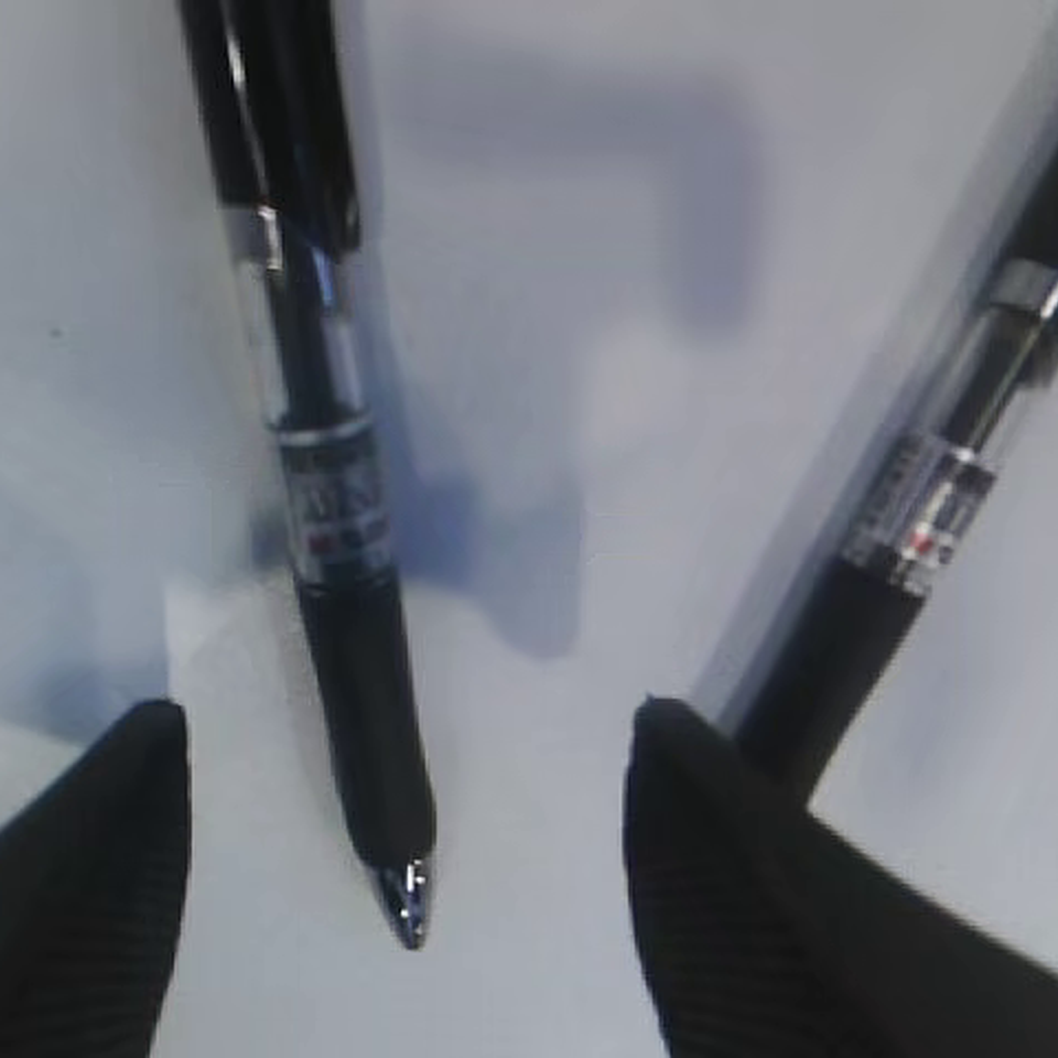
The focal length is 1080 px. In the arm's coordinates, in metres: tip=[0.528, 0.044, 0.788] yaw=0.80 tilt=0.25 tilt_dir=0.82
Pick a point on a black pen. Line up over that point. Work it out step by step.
Black pen: pixel (922, 505)
Spot straight below the gripper: (392, 737)
Gap right in the image ≈ 0.069 m
Gap up in the image ≈ 0.022 m
Image right, in the arm's axes = (cos(yaw), sin(yaw)) = (cos(0.80), sin(0.80)) = (0.697, 0.717)
Image up, in the arm's axes = (-sin(yaw), cos(yaw)) = (-0.717, 0.697)
Move = gap right × image right + gap up × image up = 0.069 × (0.697, 0.717) + 0.022 × (-0.717, 0.697) = (0.032, 0.065) m
Target = tip + move = (0.528, 0.044) + (0.032, 0.065) = (0.560, 0.109) m
Length of the move = √(0.032² + 0.065²) = 0.072 m
Lined up to begin with (within 0.02 m)? 0.072 ≥ 0.02, so no
